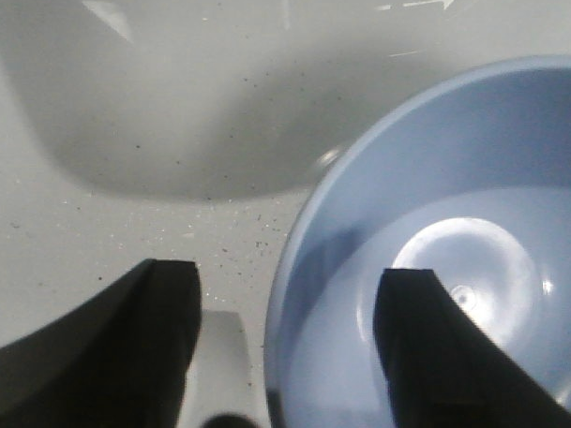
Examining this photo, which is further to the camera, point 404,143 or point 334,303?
point 334,303

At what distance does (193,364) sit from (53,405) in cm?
10.0

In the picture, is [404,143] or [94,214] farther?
[94,214]

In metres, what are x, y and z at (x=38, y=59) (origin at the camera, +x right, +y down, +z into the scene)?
(-0.086, -0.054, 0.160)

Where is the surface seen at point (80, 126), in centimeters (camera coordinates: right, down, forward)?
(-7.2, -3.0, 16.1)

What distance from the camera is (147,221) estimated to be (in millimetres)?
163

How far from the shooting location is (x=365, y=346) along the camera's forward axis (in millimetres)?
157

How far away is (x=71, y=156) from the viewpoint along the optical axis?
0.161m

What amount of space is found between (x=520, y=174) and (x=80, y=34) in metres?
0.157

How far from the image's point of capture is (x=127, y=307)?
0.300ft

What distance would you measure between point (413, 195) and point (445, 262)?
0.031 metres

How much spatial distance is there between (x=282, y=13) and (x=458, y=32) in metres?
0.064

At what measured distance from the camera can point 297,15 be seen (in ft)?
0.534

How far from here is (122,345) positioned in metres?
0.084

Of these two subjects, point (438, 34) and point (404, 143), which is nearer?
point (404, 143)

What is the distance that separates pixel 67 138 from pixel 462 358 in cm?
14.3

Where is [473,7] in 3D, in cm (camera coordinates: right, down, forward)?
(6.8, -7.5, 16.4)

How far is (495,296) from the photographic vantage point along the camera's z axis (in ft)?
0.545

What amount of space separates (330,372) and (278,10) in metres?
0.124

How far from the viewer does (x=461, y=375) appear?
0.078 metres

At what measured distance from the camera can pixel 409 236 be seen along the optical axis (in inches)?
6.35
